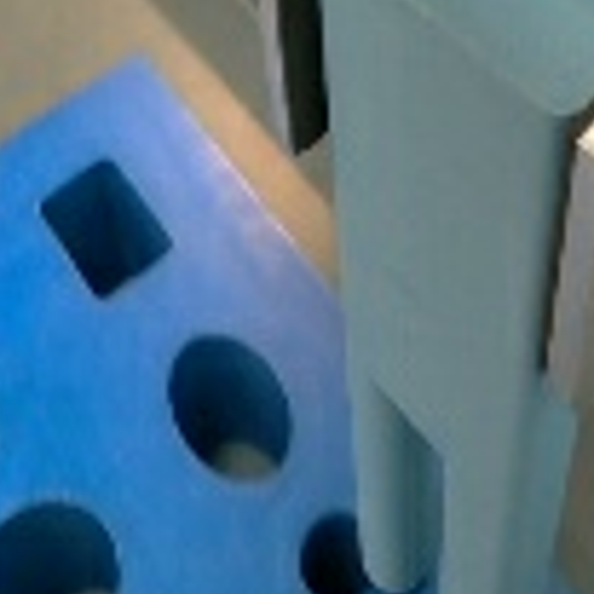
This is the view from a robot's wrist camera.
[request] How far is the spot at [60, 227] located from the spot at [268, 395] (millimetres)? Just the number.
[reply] 92
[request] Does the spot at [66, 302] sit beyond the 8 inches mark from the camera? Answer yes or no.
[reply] yes
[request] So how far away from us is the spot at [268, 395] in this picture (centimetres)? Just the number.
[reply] 29.8
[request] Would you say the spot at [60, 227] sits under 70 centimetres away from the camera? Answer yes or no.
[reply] yes
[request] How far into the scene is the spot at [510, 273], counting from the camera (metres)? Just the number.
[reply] 0.125
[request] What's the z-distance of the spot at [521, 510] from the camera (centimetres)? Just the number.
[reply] 15.6
